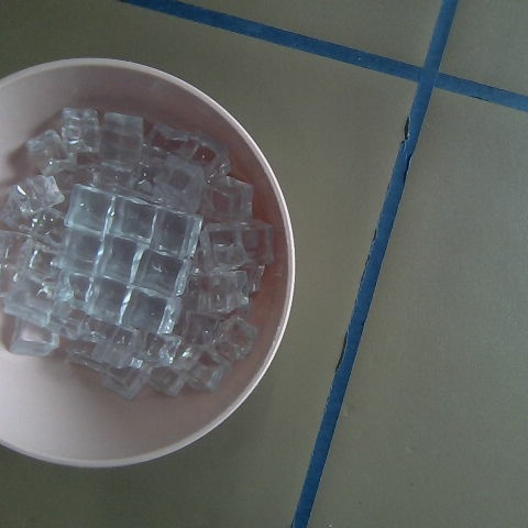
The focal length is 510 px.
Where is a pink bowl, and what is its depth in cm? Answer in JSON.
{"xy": [46, 407], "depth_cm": 28.9}
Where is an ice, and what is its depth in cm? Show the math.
Location: (80, 132)
Edges: (81, 109), (81, 151)
Span in pixels = 151 − 109 = 42 px
Real span ≈ 2.3 cm
Distance = focal length × real span ÷ span in pixels = 510 × 2.3 ÷ 42 = 27.9 cm
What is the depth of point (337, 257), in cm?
34.0
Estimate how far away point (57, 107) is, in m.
0.281
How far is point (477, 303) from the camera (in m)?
0.339
